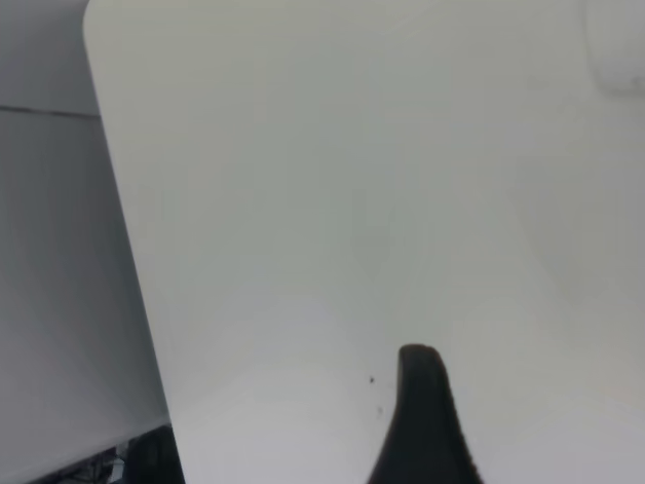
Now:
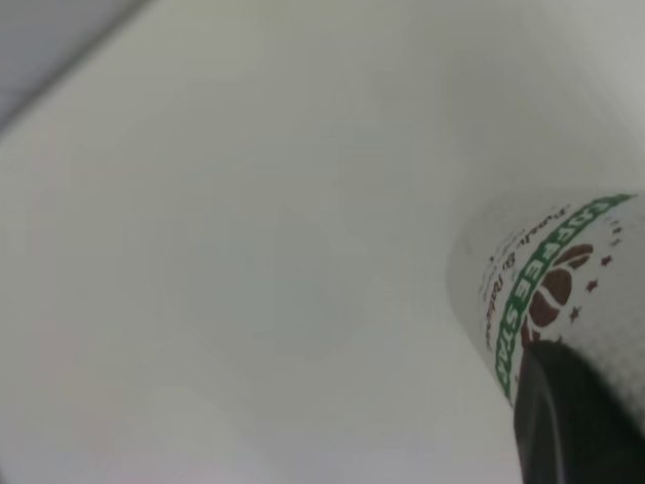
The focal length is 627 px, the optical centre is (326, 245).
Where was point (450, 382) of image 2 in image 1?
[564, 238]
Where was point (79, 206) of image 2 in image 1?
[235, 11]
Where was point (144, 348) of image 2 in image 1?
[264, 161]
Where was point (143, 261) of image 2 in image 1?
[282, 73]
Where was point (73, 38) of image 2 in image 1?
out of view
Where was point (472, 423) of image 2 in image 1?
[578, 285]
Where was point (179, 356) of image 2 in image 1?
[295, 172]
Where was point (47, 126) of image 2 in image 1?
out of view
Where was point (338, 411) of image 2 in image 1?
[437, 251]
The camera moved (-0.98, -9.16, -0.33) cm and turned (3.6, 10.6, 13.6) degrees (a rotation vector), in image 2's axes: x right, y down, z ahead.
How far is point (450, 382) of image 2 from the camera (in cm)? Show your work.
Same point in image 1: (564, 238)
Lens distortion: small
Without the rotation = (564, 238) rotated by (-3.6, -10.6, -13.6) degrees = (436, 237)
Parallax in y = 237 - 382 = -145 px
Pixels from centre = 237 - 245 = -8 px
Depth = (focal length * move down - pixels from centre * move ahead) / parallax = (627 * (-9.16) - (-8) * (-0.33)) / (-145) = (-5743.32 - 2.64) / (-145) = -5745.96 / (-145) = 39.6 cm
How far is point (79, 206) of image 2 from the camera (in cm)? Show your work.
Same point in image 1: (235, 11)
Lens distortion: small
Without the rotation = (235, 11) rotated by (-3.6, -10.6, -13.6) degrees = (65, 86)
Parallax in y = 86 - 206 = -120 px
Pixels from centre = 86 - 245 = -159 px
Depth = (focal length * move down - pixels from centre * move ahead) / parallax = (627 * (-9.16) - (-159) * (-0.33)) / (-120) = (-5743.32 - 52.47) / (-120) = -5795.79 / (-120) = 48.3 cm
